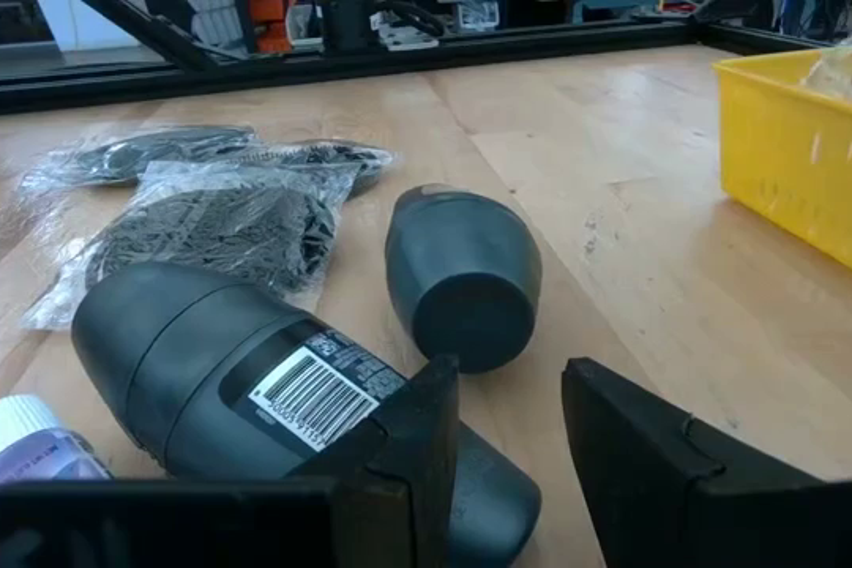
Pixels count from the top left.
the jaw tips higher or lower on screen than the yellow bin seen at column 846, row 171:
lower
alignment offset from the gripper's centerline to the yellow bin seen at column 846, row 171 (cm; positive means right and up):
11, 3
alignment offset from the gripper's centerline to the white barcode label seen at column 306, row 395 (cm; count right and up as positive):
-4, 0
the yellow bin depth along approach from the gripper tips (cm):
7
